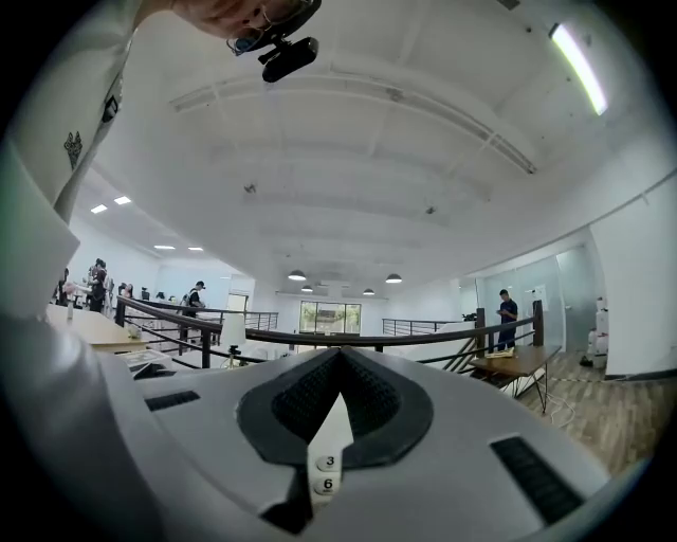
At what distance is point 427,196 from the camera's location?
3127mm

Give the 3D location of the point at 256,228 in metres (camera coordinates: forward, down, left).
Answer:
(4.569, -1.270, 2.599)

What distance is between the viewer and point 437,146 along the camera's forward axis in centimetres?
197.1

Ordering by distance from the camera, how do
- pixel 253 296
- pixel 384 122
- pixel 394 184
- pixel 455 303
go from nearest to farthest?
pixel 384 122 < pixel 394 184 < pixel 455 303 < pixel 253 296

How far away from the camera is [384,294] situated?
8017 millimetres

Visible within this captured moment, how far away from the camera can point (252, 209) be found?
379.7cm

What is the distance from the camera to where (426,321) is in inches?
193.45

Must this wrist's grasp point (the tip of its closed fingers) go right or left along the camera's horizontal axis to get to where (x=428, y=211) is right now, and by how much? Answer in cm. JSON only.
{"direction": "right", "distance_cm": 155.3}

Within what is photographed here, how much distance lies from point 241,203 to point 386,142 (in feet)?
11.644

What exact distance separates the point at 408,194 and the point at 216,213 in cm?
477.3

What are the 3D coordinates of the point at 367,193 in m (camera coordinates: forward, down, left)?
(3.279, -1.658, -0.604)

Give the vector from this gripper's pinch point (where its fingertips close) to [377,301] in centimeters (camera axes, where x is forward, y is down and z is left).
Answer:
(791.7, 161.2, -191.9)

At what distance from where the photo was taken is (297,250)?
5.786 metres

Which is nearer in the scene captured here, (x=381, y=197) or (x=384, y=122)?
(x=384, y=122)

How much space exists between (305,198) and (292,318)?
19.014 feet

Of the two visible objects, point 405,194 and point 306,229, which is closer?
point 405,194

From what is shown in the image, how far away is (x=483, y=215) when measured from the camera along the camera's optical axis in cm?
289.1

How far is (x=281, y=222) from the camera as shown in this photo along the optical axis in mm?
4357

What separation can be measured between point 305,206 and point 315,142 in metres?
1.738

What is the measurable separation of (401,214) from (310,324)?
6150mm

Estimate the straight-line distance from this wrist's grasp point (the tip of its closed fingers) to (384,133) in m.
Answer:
2.857

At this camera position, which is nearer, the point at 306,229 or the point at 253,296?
the point at 306,229

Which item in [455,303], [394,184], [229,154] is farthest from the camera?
[455,303]

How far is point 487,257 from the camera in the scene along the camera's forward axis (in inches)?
112.10

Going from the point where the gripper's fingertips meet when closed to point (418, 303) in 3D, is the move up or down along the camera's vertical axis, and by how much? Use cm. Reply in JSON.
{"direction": "down", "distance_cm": 128.5}

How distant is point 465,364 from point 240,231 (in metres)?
6.745

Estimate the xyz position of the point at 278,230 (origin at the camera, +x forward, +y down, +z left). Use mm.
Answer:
(4701, -1199, 1898)
